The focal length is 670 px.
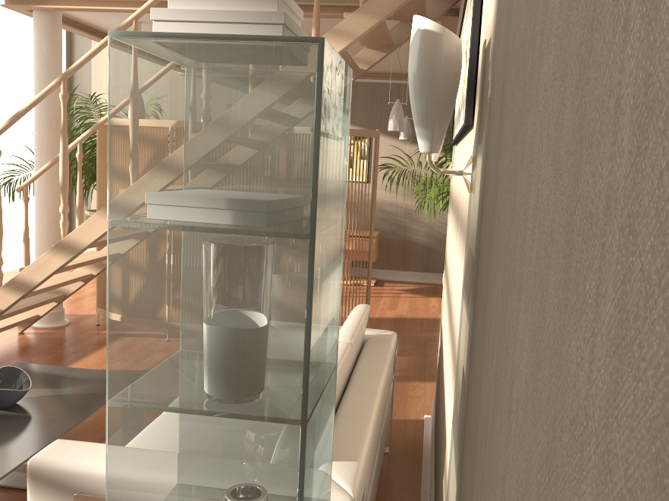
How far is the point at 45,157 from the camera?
5180 millimetres

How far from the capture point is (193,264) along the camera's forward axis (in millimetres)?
1137

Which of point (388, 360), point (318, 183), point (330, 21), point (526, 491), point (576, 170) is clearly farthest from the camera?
point (330, 21)

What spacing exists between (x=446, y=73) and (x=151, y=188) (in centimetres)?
62

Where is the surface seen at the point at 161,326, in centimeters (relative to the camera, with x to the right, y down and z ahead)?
(-30, 13, 116)

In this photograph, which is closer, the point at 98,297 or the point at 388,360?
the point at 388,360

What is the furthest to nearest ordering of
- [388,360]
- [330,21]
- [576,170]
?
[330,21] > [388,360] > [576,170]

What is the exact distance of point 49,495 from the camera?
1804 mm

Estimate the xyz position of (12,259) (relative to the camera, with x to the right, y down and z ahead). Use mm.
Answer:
(-3635, 103, 7683)

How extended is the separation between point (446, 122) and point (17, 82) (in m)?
7.40

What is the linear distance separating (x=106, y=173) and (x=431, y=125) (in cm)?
432

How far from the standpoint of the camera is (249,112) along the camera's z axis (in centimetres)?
109

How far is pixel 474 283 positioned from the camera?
1188 millimetres

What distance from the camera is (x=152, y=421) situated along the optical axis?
1184 mm

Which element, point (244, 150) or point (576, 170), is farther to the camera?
point (244, 150)

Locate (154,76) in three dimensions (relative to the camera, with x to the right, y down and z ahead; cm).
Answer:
(-29, -29, 111)

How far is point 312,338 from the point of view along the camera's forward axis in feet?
3.72

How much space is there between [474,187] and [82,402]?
7.48ft

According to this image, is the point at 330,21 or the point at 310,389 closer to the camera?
the point at 310,389

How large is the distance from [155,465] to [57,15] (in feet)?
15.7

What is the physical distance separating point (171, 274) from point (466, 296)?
60 centimetres

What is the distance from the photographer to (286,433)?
45.2 inches

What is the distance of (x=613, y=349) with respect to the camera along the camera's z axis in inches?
11.4
